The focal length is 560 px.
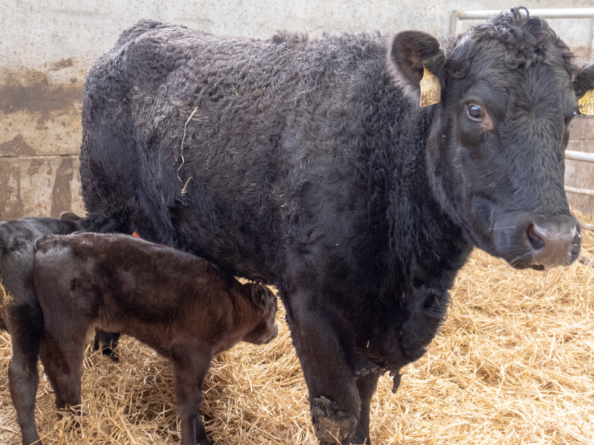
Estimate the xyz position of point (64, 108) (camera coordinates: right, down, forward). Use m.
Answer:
(-2.06, -1.01, 4.98)

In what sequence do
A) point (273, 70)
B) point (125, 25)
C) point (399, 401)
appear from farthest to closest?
1. point (125, 25)
2. point (399, 401)
3. point (273, 70)

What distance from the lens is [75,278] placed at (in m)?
2.67

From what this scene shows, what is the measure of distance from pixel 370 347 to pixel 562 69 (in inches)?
56.6

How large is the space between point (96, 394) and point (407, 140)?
87.1 inches

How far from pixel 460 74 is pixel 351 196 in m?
0.66

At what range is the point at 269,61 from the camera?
2.92m

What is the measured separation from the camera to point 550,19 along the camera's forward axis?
708cm

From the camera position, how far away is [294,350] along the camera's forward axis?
159 inches

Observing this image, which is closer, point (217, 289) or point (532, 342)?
point (217, 289)

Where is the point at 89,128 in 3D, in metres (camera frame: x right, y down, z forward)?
(-1.35, -0.61, 3.63)

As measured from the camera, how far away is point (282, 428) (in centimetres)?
312

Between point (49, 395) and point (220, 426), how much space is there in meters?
0.99

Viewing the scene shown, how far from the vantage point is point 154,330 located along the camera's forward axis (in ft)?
9.18

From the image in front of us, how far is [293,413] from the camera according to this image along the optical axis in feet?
10.4

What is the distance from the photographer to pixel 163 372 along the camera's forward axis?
3.44 meters

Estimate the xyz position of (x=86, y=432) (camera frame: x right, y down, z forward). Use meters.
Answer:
(-1.05, 1.05, 2.81)

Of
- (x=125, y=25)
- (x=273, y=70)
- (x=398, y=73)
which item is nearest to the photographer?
(x=398, y=73)

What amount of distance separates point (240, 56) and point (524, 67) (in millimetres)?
1540

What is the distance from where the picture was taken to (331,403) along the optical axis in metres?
2.55

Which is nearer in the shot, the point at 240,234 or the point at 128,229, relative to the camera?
the point at 240,234

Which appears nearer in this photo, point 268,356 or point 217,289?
point 217,289

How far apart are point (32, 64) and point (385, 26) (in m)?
3.67
